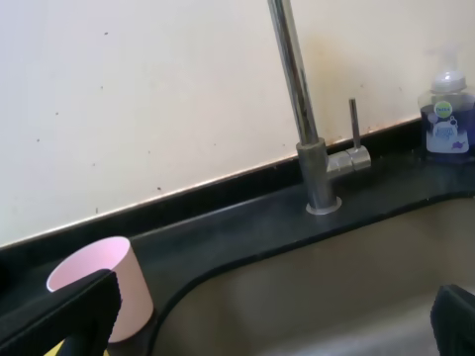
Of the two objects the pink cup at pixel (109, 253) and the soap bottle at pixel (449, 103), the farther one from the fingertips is the soap bottle.
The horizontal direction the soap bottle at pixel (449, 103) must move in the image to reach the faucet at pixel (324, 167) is left.
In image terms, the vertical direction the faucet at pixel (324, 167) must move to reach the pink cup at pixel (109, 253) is down.
